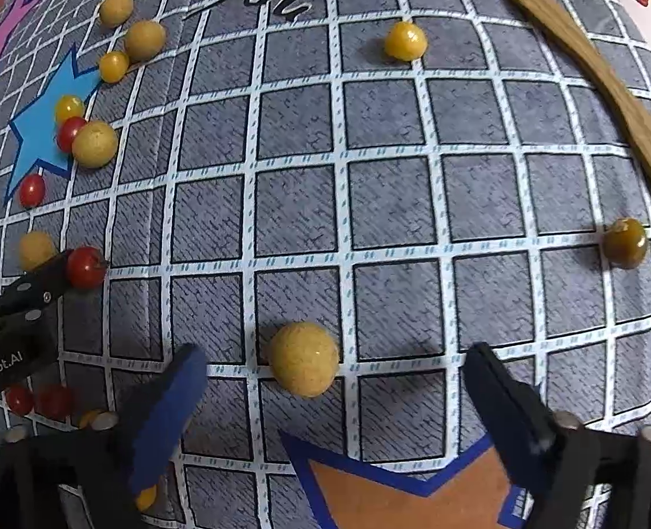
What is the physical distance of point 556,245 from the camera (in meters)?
0.13

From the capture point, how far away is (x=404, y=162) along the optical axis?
0.14m

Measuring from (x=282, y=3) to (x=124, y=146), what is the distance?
121 mm

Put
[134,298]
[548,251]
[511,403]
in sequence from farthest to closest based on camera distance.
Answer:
[134,298] > [548,251] > [511,403]

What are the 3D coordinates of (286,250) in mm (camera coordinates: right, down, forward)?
(-16, -5, 140)

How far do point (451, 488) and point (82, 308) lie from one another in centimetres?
19.3

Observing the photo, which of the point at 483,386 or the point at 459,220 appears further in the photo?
the point at 459,220

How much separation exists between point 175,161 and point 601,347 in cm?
21.4

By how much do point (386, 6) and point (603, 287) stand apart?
18.0 centimetres

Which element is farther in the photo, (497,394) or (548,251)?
(548,251)

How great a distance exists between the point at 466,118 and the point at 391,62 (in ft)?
0.15

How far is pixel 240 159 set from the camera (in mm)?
148

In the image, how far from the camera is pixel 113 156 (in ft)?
0.53

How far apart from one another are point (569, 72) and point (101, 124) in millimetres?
249

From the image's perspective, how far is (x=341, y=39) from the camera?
15.3cm

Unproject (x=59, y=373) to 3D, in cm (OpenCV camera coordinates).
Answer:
(-14.8, 6.2, 14.8)

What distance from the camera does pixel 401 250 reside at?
0.14 meters

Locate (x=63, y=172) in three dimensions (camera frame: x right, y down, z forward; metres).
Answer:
(-0.160, -0.054, 0.166)

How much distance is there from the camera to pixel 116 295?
14.8cm

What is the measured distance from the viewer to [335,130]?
0.14 metres

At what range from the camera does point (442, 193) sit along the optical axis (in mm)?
136

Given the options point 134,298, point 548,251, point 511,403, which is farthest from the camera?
point 134,298
